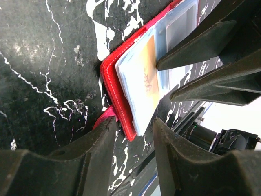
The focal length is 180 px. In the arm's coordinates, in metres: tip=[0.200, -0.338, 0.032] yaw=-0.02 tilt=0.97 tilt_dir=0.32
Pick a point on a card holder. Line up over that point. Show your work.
Card holder: at (111, 86)
Spot straight below the gripper: (121, 114)
Offset right in the picture ~ -0.008 m
Offset up in the picture ~ 0.032 m
Picture right, in the arm's axes = (cos(yaw), sin(yaw)) = (cos(-0.02), sin(-0.02)) = (1.000, -0.020)
Picture up, in the arm's axes = (-sin(yaw), cos(yaw)) = (0.020, 1.000)
Move = offset right * picture right + offset up * picture up = -0.008 * (1.000, -0.020) + 0.032 * (0.020, 1.000) = (-0.007, 0.032) m
New position = tip + move = (0.200, -0.338) + (-0.007, 0.032) = (0.193, -0.306) m
Length of the move = sqrt((-0.007)**2 + 0.032**2) = 0.033 m
Lined up already (within 0.02 m)? 0.033 >= 0.02, so no
